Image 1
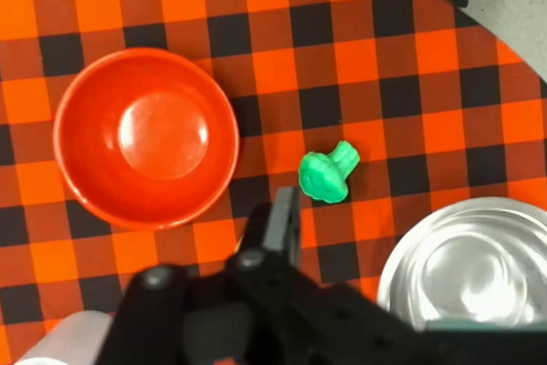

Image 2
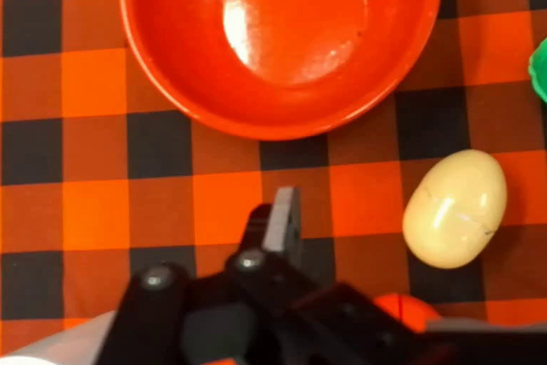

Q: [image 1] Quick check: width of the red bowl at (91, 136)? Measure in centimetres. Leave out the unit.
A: 16.0
